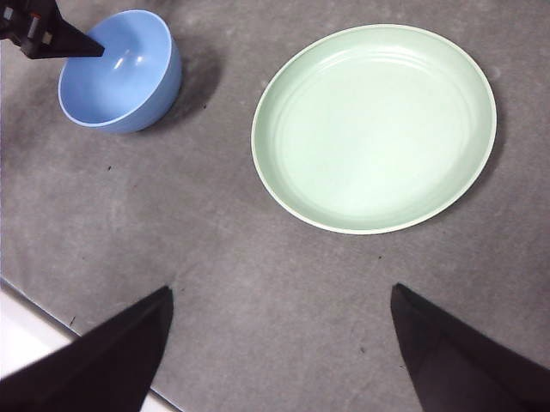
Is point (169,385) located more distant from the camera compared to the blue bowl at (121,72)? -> No.
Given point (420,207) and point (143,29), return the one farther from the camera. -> point (143,29)
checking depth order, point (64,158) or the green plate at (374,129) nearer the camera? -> green plate at (374,129)
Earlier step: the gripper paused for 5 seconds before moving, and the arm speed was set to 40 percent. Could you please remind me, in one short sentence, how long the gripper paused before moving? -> The gripper paused for 5 seconds before moving.
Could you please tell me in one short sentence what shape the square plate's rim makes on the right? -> The plate is actually round rather than square, so its rim makes a curve.
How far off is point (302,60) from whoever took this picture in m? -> 0.374
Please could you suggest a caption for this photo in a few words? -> Tableware on a speckled grey surface
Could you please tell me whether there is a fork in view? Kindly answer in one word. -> No
